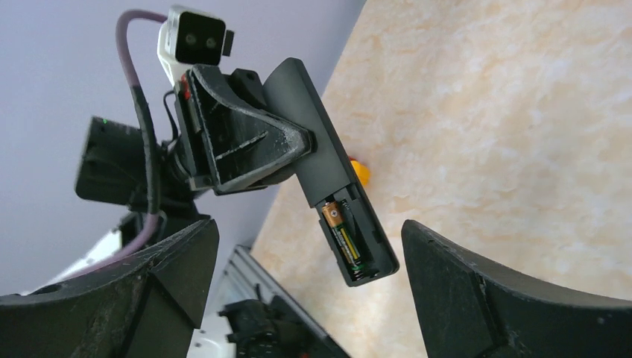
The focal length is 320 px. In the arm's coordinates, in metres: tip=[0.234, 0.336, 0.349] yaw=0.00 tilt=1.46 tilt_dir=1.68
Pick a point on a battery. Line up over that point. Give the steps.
Battery: at (332, 214)
Going straight down, the gripper lands at: (372, 252)
Gap right in the picture ≈ -0.015 m
Gap up in the picture ≈ 0.023 m
Picture right, in the arm's axes = (cos(yaw), sin(yaw)) = (cos(0.00), sin(0.00)) = (1.000, 0.000)
Picture up, in the arm's axes = (-sin(yaw), cos(yaw)) = (0.000, 1.000)
Move = gap right * picture right + gap up * picture up = -0.015 * (1.000, 0.000) + 0.023 * (0.000, 1.000) = (-0.015, 0.023) m
New position = tip + move = (0.234, 0.336) + (-0.015, 0.023) = (0.219, 0.359) m
Length of the move = sqrt((-0.015)^2 + 0.023^2) = 0.027 m
Lined up already (within 0.02 m)? 0.027 >= 0.02, so no
